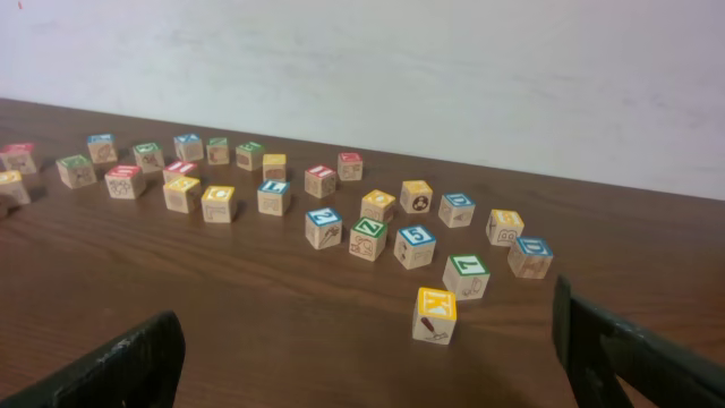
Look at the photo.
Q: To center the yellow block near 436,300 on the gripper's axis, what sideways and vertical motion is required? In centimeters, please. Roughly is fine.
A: 6 cm to the right; 13 cm down.
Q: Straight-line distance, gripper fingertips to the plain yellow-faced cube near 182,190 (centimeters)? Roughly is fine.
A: 37 cm.
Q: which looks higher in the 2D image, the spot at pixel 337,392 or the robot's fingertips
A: The robot's fingertips.
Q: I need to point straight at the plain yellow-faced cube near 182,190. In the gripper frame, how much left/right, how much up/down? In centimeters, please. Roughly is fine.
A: 20 cm to the left; 9 cm down.
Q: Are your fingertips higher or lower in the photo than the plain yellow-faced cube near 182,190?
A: Lower.
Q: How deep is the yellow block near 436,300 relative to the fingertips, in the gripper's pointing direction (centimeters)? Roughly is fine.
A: 17 cm.
